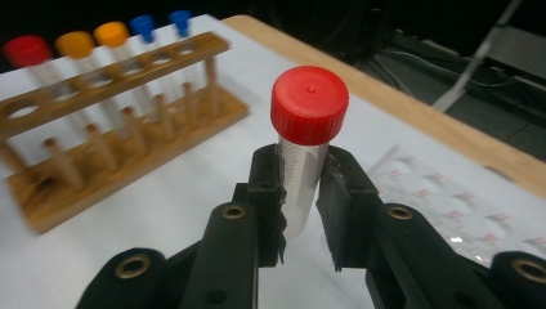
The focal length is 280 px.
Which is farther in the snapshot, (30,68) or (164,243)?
(164,243)

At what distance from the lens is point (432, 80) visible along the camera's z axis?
1622mm

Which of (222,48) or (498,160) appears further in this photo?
(498,160)

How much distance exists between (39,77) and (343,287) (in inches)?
11.07

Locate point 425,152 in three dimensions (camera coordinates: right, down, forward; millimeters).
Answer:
(184, -2, 336)

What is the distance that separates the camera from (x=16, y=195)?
0.240 meters

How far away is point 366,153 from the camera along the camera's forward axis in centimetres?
32.7

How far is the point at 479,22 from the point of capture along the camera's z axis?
167.3 centimetres

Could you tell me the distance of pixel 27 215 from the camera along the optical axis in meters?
0.229

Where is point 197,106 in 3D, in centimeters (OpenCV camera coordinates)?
(-8.9, -5.7, 33.4)

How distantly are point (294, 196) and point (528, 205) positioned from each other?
334 millimetres

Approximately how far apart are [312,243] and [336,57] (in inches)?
61.16

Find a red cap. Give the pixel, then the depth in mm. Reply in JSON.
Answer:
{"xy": [309, 107], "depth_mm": 58}

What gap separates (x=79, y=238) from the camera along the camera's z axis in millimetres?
235

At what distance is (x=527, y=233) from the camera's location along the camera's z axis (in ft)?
0.620

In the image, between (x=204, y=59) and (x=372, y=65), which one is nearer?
(x=204, y=59)

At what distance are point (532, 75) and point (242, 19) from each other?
1.852m

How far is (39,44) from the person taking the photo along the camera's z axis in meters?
0.192
